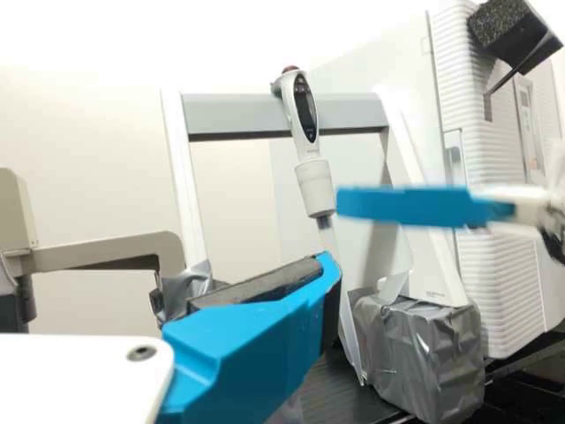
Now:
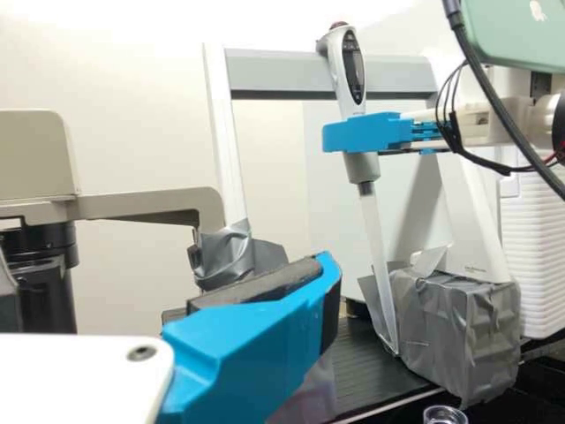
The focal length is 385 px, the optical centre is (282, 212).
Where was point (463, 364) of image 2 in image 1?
[430, 390]
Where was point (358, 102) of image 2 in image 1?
[312, 141]
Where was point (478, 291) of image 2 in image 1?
[438, 316]
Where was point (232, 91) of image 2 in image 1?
[190, 135]
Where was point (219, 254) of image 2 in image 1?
[180, 298]
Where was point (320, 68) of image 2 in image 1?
[276, 108]
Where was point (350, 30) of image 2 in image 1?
[301, 74]
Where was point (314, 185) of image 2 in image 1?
[283, 216]
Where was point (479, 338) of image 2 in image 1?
[443, 363]
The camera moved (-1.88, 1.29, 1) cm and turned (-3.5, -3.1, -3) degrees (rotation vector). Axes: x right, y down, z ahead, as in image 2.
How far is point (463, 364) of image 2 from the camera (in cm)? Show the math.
Same point in image 1: (430, 390)
Lens distortion: small
With the camera's turn undone = (430, 390) rotated by (3.5, 3.1, 3) degrees = (441, 374)
Disparity in x = 441 - 463 = -22 px
Pixels from centre = 441 - 282 = 159 px
Depth = (focal length * move right - pixels from centre * move ahead) / disparity = (385 * (-1.88) - 159 * 1) / (-22) = (-723.8 - 159) / (-22) = -882.8 / (-22) = 40.1 cm
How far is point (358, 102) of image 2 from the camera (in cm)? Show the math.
Same point in image 1: (312, 141)
Lens distortion: small
With the camera's turn undone = (312, 141) rotated by (3.5, 3.1, 3) degrees = (338, 118)
Disparity in x = 338 - 358 = -20 px
Pixels from centre = 338 - 282 = 56 px
Depth = (focal length * move right - pixels from centre * move ahead) / disparity = (385 * (-1.88) - 56 * 1) / (-20) = (-723.8 - 56) / (-20) = -779.8 / (-20) = 39.0 cm
